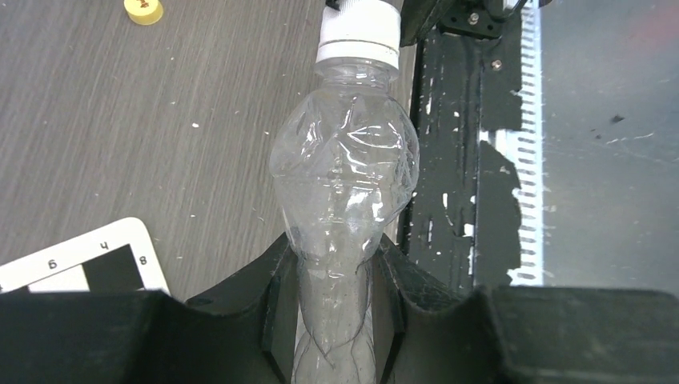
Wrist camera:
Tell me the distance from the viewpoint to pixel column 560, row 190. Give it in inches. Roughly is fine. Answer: 13 inches
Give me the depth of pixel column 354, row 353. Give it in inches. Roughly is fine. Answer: 4 inches
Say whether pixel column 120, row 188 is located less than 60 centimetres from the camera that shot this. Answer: yes
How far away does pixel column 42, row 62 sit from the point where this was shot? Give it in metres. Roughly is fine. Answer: 0.30 metres
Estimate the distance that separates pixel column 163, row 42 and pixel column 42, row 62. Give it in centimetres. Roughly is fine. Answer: 10 centimetres
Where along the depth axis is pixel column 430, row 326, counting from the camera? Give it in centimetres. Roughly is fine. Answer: 5 centimetres
